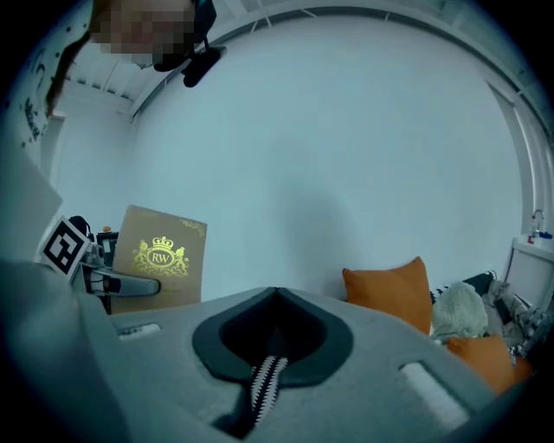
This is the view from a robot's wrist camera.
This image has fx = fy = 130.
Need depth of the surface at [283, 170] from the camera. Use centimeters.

52.9 centimeters

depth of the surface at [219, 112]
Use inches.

23.2 inches

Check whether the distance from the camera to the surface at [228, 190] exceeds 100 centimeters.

no

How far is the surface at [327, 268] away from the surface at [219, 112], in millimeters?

1008 millimeters

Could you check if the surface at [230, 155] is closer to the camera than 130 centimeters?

yes

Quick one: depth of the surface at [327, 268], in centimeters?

50.9 centimeters

